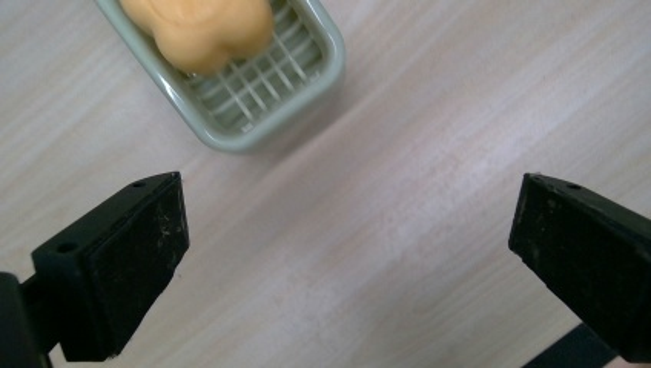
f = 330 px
Question: Estimate, in the real 3D scene, the distance from point (598,54) to the soap dish at (254,115).
A. 654 millimetres
B. 359 millimetres
C. 108 millimetres
D. 197 millimetres
Answer: D

Question: How far away does point (604,83) sit from the point where this was shot?
A. 46 millimetres
B. 23 millimetres
C. 188 millimetres
D. 93 millimetres
Answer: C

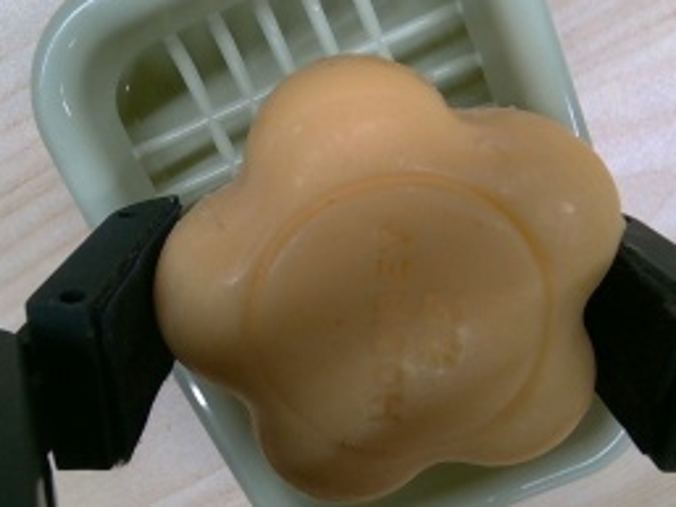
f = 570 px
Question: Estimate, in the real 3D scene, the distance from the pale green slotted soap dish at (206,3) to the flower-shaped orange soap bar at (382,274).
A. 59 millimetres
B. 34 millimetres
Answer: A

Question: How far away does the flower-shaped orange soap bar at (382,274) sit from the point where this was shot?
A. 147 millimetres
B. 74 millimetres
Answer: B

